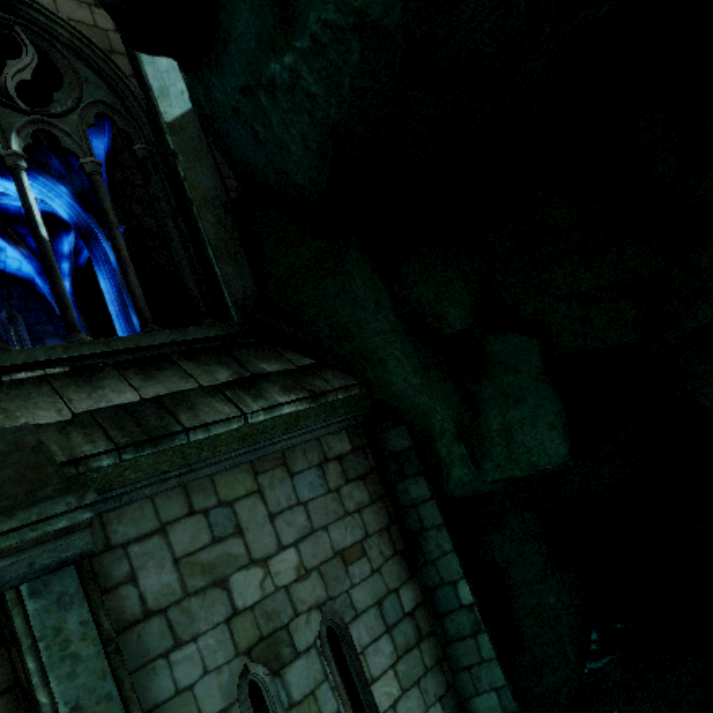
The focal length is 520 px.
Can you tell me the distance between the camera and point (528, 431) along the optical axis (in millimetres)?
6031

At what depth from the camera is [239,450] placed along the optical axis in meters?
5.07

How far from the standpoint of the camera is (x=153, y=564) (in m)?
4.30

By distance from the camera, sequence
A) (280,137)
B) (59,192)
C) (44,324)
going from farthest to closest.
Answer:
(44,324) > (59,192) > (280,137)

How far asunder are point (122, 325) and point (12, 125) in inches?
135

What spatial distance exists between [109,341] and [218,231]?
87.7 inches

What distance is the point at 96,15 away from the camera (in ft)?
23.7

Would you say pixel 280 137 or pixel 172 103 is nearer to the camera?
pixel 280 137

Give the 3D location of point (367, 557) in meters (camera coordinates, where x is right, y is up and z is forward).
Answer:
(0.13, -2.32, 5.71)

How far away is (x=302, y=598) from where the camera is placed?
5.03 metres

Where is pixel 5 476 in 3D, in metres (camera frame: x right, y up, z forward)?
(-2.55, -0.89, 3.70)

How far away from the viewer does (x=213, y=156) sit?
24.0 ft

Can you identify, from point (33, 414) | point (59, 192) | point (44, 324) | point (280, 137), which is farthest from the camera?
point (44, 324)

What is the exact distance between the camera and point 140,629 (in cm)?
405

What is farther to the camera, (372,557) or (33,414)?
(372,557)

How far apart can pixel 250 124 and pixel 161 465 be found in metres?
3.71

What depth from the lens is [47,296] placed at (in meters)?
11.4

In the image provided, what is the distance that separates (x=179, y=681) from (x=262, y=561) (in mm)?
1222

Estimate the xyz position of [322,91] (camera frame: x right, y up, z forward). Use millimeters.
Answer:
(-248, 1911, 4029)

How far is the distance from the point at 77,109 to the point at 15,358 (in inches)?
143

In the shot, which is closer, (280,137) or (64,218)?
(280,137)

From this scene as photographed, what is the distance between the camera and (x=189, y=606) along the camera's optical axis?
171 inches

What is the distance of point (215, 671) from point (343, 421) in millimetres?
2912
